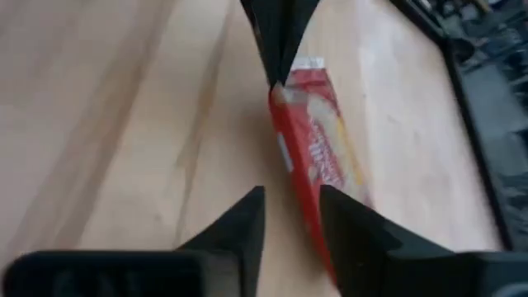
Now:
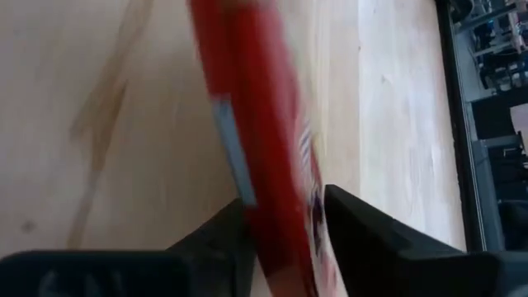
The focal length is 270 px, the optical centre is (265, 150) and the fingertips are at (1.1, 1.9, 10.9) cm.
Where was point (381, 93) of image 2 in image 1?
[389, 129]
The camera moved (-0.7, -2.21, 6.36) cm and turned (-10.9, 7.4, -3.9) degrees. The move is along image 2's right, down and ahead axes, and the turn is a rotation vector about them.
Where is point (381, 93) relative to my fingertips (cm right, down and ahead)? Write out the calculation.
Match in image 1: (389, 129)
Lens distortion: small
With the camera's turn undone = (389, 129) rotated by (10.9, -7.4, 3.9) degrees = (355, 86)
Disparity in x = 355 - 381 = -26 px
Pixels from centre = 355 - 265 = 90 px
Depth = (focal length * move right - pixels from centre * move ahead) / disparity = (270 * (-0.7) - 90 * 6.36) / (-26) = (-189 - 572.4) / (-26) = -761.4 / (-26) = 29.3 cm
Right of the camera = (x - centre x) * depth / focal length = (381 - 265) * 29.3 / 270 = 12.6 cm
Down from the camera = (y - centre y) * depth / focal length = (93 - 150) * 29.3 / 270 = -6.2 cm
Offset = (right, down, depth) - fingertips = (12.6, -6.2, 29.3) - (1.1, 1.9, 10.9) = (11.5, -8.1, 18.4) cm
Is that point where the fingertips would close? no
